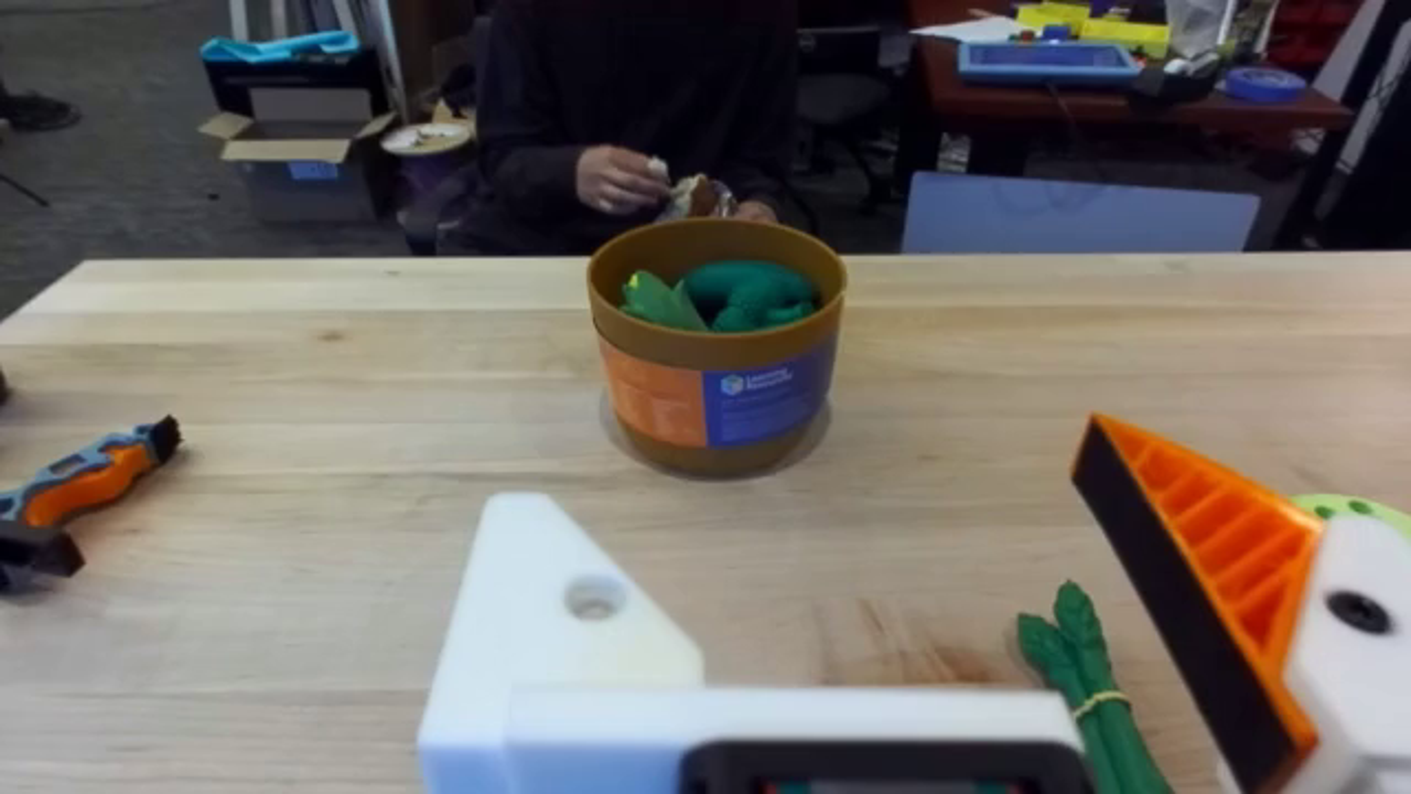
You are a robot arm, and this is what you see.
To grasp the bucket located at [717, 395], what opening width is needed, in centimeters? 12.0cm
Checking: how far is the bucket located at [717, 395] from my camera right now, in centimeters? 39.6cm
